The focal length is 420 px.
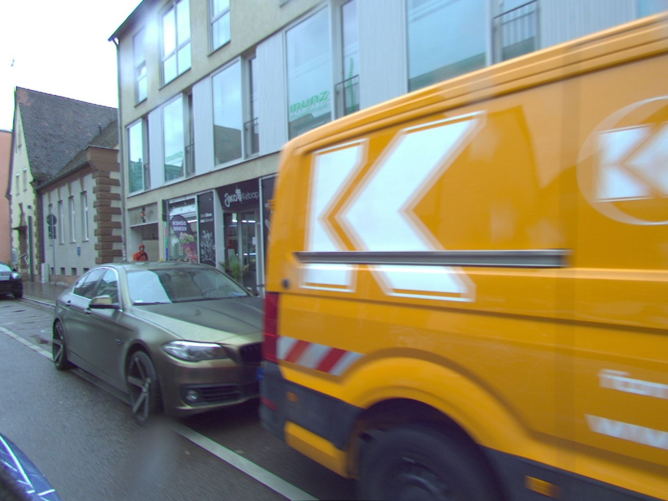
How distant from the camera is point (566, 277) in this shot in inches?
54.2

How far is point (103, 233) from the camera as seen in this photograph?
18523mm

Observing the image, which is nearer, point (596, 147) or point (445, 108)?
point (596, 147)

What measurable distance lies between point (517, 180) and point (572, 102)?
12.9 inches

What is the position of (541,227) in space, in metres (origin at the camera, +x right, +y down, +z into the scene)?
(0.76, -0.08, 1.51)

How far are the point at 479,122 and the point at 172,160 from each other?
1310 centimetres

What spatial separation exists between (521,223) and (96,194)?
2059cm

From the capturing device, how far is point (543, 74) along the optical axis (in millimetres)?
1599

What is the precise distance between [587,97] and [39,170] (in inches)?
1231

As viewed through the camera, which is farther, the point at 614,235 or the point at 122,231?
the point at 122,231

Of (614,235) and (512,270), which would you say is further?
(512,270)

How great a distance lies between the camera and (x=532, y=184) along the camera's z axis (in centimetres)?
154

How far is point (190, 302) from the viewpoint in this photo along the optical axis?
20.2ft

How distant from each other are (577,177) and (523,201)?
196mm

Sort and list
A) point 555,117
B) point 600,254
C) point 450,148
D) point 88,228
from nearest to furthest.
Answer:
point 600,254, point 555,117, point 450,148, point 88,228

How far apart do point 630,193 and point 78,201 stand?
23.5m

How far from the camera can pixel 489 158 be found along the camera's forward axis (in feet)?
5.32

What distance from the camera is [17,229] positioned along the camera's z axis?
29.5 metres

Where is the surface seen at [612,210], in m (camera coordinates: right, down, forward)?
(0.95, -0.13, 1.39)

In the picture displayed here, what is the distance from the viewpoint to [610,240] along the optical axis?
1.39 metres

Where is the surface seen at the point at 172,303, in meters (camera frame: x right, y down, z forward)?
(-2.22, 0.71, 5.80)

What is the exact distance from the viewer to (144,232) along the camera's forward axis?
650 inches

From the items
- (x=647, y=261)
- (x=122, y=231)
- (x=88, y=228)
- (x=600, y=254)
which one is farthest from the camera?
(x=88, y=228)
